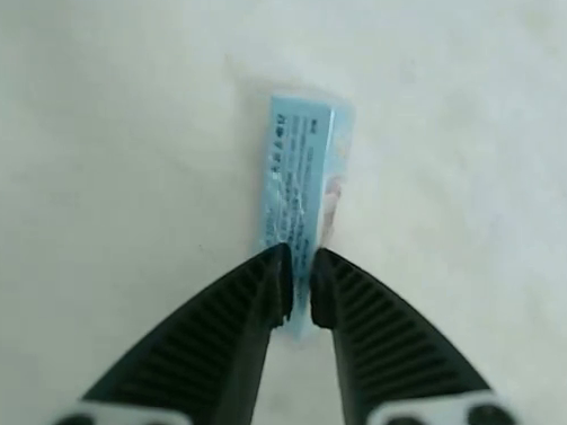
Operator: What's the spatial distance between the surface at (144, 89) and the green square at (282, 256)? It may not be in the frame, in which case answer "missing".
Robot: missing
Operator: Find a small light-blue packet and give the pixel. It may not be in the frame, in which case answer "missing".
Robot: (301, 174)
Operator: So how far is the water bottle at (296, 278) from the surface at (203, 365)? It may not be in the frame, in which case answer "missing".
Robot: missing
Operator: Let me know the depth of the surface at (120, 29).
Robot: 138 millimetres
